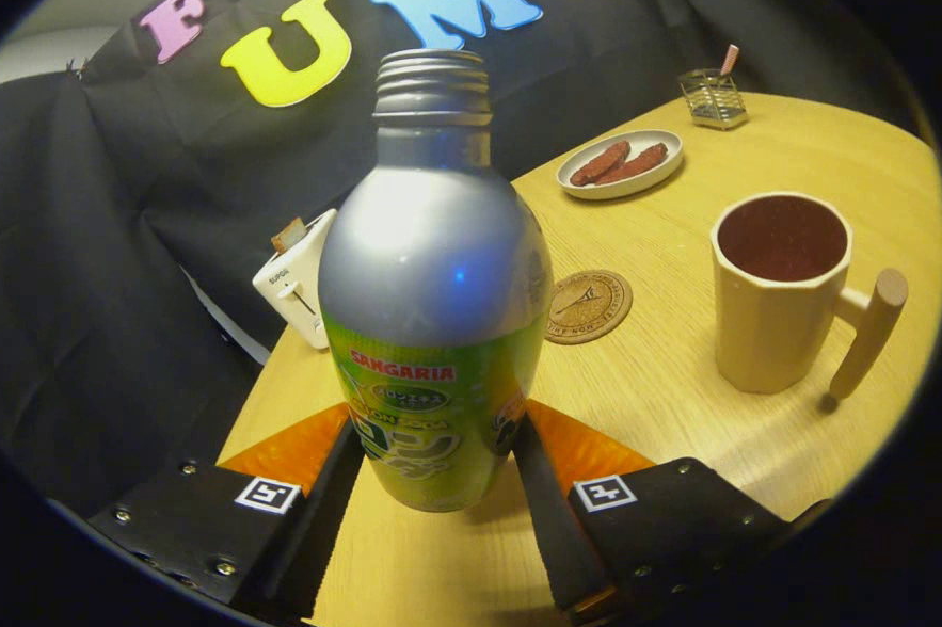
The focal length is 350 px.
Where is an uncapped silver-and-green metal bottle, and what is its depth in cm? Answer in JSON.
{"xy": [433, 295], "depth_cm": 7.3}
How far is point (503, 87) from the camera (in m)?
0.642
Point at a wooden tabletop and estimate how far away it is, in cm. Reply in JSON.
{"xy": [686, 370], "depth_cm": 18.5}
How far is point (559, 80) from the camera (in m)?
0.637
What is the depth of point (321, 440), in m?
0.105
